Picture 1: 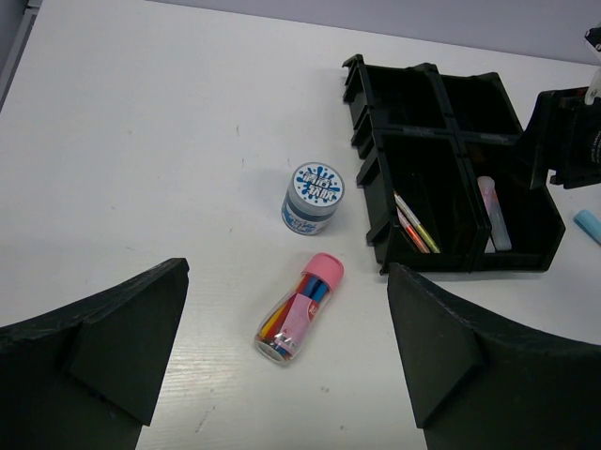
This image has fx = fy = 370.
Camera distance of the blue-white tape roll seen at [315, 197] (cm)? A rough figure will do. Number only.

41

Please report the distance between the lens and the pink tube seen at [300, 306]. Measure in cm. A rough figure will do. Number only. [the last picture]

38

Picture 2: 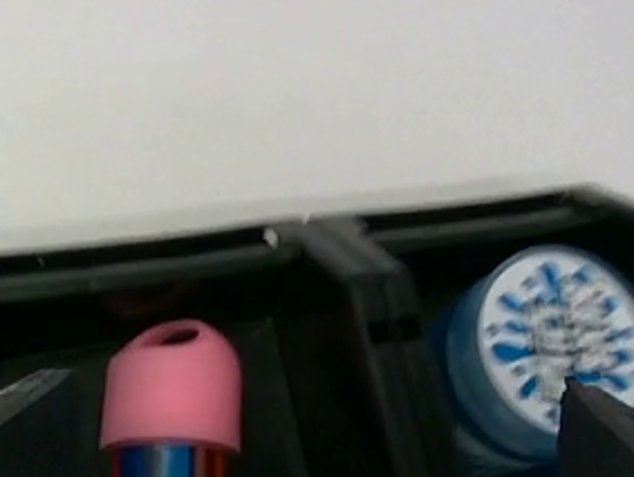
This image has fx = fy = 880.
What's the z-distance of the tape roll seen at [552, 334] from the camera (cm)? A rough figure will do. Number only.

27

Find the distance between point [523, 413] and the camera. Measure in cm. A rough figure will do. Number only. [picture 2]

26

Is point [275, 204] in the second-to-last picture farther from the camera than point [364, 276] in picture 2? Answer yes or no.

yes

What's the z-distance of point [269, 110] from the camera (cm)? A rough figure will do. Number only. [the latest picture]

36

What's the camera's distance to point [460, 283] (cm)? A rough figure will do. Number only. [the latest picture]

32

